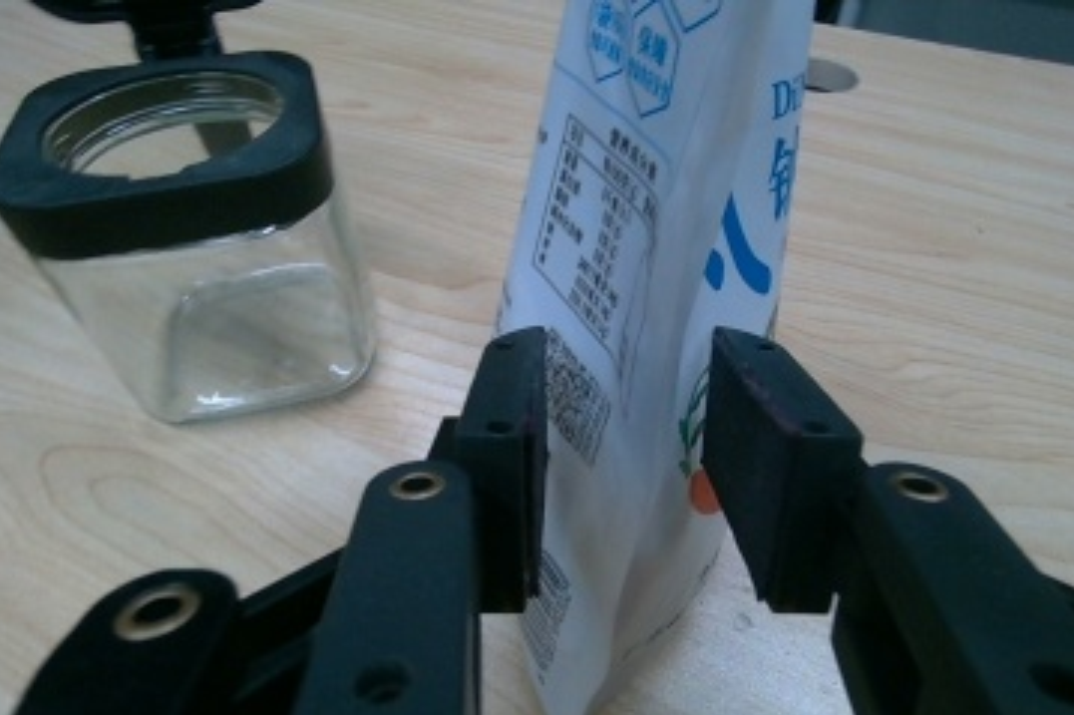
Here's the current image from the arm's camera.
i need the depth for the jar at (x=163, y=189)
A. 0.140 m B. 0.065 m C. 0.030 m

A.

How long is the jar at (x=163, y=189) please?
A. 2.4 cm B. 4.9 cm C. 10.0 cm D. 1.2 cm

C.

